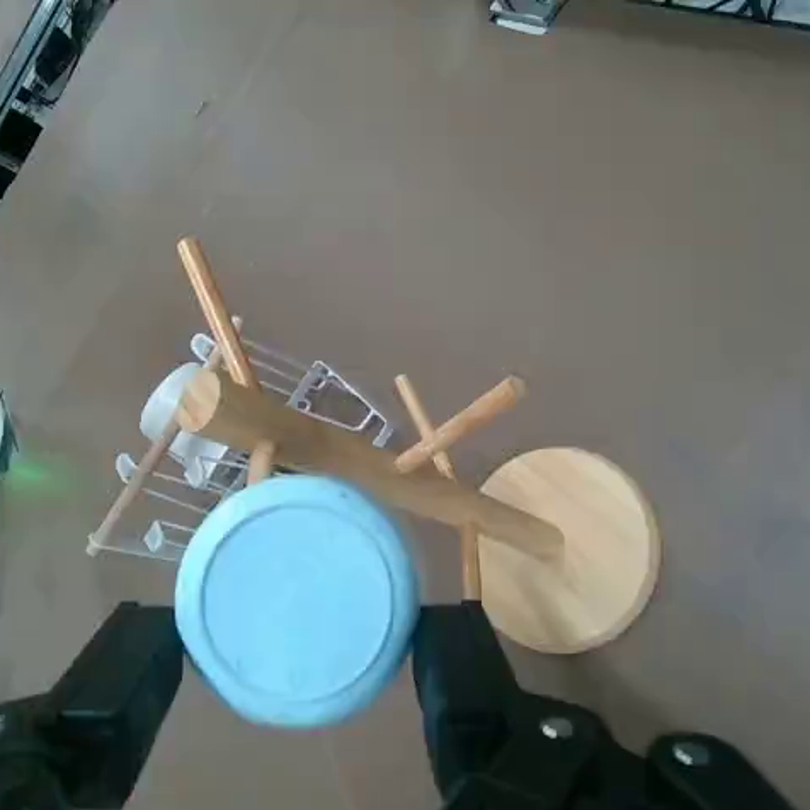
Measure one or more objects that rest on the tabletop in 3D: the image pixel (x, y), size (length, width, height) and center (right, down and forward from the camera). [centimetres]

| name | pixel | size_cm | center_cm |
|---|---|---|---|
| wooden mug tree | [560, 550] | [14.4, 13.3, 34.2] | [2.3, 5.5, 36.8] |

